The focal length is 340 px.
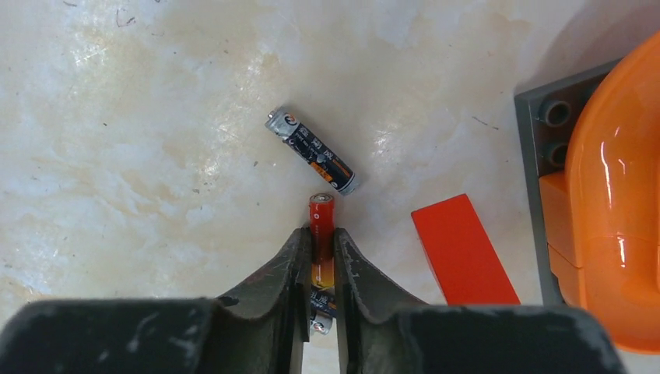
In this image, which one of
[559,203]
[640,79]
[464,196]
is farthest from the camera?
[464,196]

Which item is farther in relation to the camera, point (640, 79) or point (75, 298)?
point (75, 298)

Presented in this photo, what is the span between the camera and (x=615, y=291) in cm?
13.2

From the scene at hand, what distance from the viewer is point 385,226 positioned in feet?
0.493

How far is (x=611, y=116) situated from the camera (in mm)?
106

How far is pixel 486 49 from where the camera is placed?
0.401ft

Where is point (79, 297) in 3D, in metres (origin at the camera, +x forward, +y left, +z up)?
(0.163, 0.123, -0.053)

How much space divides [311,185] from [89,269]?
0.373 feet

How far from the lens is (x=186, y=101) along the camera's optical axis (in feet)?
0.418

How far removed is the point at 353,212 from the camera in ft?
0.484

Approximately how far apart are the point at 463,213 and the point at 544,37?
7.2 cm

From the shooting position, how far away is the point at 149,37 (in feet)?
0.389

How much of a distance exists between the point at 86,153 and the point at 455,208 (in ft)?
0.506

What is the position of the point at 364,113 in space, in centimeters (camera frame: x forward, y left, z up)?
(13.1, -1.3, 2.9)

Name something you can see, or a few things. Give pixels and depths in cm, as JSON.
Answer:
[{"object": "dark battery", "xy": [311, 150], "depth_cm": 12.8}, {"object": "orange-and-grey toy", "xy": [607, 195], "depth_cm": 11.5}, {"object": "reddish battery", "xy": [321, 218], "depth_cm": 13.8}, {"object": "red flat block", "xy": [462, 248], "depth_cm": 13.8}]

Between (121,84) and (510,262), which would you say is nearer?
(121,84)

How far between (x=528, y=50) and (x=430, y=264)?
0.301ft

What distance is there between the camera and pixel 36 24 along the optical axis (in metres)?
0.116
